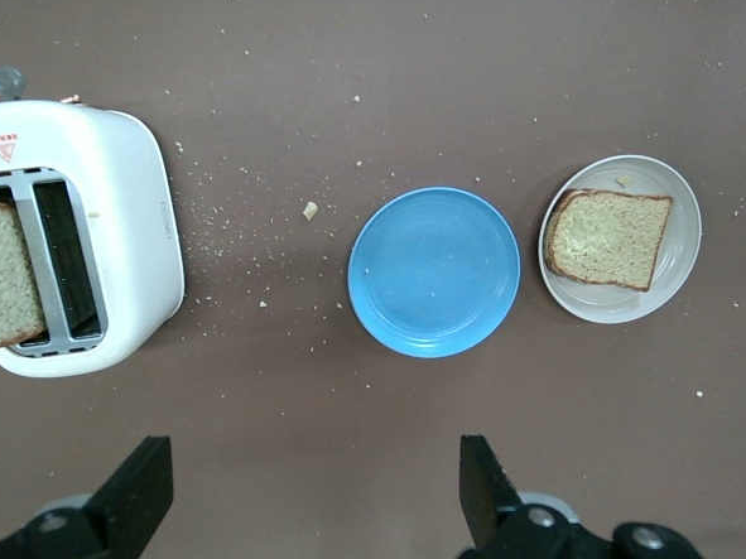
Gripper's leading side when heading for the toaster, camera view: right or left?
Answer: left
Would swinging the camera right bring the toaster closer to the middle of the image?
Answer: no
